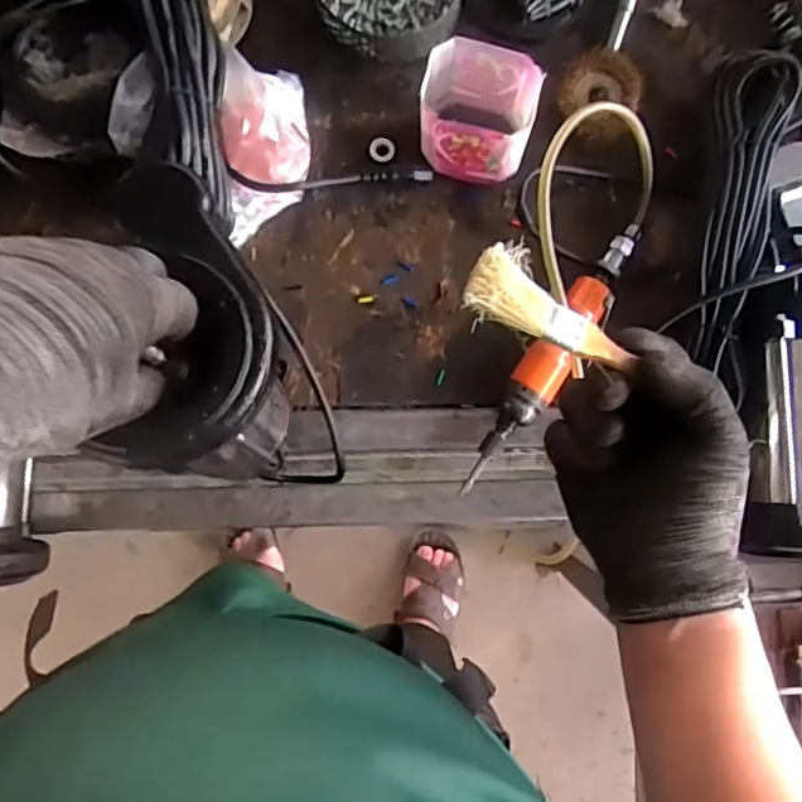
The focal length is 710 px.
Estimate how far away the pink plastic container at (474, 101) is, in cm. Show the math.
Opposite edges: (493, 44), (458, 180)
Actual size across the view ≈ 12.1 cm
Apparent size = √((493 - 458)² + (180 - 44)²) = 140 px
Depth = focal length × actual size / apparent size = 710 × 12.1 / 140 = 61.4 cm
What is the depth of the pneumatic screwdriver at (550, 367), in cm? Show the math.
Opposite edges: (637, 227), (462, 493)
Actual size across the view ≈ 27.8 cm
Apparent size = √((637 - 462)² + (493 - 227)²) = 318 px
Depth = focal length × actual size / apparent size = 710 × 27.8 / 318 = 62.1 cm
